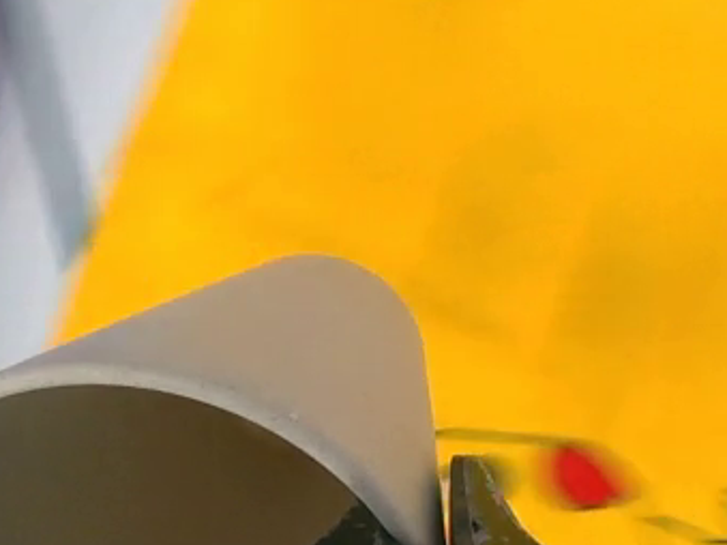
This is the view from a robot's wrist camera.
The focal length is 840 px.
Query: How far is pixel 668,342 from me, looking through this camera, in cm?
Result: The depth is 33 centimetres.
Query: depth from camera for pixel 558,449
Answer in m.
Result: Looks like 0.34 metres.
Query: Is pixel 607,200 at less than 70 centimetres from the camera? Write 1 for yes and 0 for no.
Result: 1
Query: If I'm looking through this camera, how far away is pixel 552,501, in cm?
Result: The camera is 34 centimetres from pixel 552,501.
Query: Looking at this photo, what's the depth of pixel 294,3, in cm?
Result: I'd estimate 38 centimetres.
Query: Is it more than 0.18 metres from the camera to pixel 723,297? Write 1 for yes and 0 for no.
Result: 1
